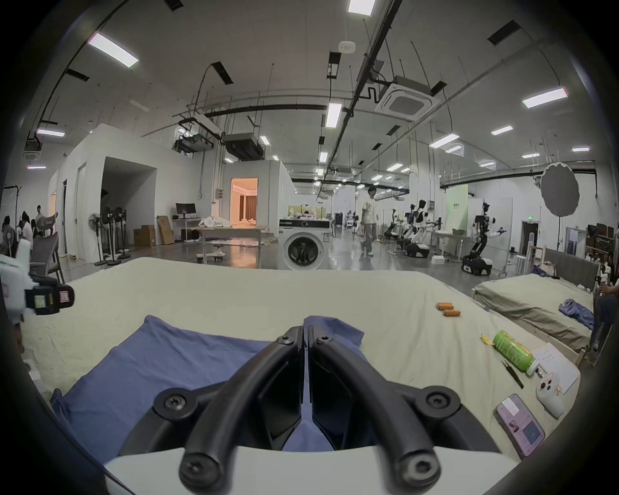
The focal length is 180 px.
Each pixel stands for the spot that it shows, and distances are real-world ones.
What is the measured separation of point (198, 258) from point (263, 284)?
276.6 cm

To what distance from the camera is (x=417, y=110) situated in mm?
2570

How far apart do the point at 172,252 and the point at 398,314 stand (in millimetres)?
4860

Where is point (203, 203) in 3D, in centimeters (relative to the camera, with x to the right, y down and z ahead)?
(-397.1, -167.1, 596.9)

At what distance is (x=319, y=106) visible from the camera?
3.70 m

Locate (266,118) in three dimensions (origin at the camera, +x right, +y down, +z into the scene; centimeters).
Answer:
(-188.0, -556.2, 648.1)

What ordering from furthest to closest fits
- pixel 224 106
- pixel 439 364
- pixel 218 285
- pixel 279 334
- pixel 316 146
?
pixel 316 146, pixel 224 106, pixel 218 285, pixel 279 334, pixel 439 364

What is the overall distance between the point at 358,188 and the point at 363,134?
2821mm

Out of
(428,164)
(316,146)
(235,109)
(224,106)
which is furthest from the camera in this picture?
(316,146)

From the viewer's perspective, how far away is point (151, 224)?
13.435ft

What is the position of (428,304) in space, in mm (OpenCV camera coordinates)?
(466, 219, 599)

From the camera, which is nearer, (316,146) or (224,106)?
(224,106)

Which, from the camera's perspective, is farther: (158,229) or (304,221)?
(158,229)

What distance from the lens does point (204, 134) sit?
17.038ft

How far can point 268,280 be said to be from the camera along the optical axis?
2.743ft

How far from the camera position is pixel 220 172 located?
6214 millimetres

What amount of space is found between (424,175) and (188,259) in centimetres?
797.7

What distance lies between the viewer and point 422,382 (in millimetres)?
254

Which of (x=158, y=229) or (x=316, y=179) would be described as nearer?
(x=158, y=229)

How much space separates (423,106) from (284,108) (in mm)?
3261

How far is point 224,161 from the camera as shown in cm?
635.2

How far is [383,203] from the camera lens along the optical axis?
7904 millimetres

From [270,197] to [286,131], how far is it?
3953 millimetres
